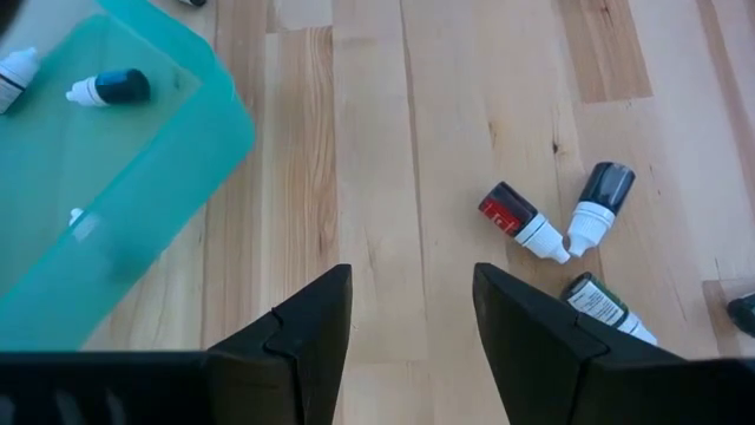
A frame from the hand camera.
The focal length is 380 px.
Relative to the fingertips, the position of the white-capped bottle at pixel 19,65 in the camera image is higher.
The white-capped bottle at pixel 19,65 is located 29.5 cm from the end effector's fingertips.
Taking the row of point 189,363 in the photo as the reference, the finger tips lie above it.
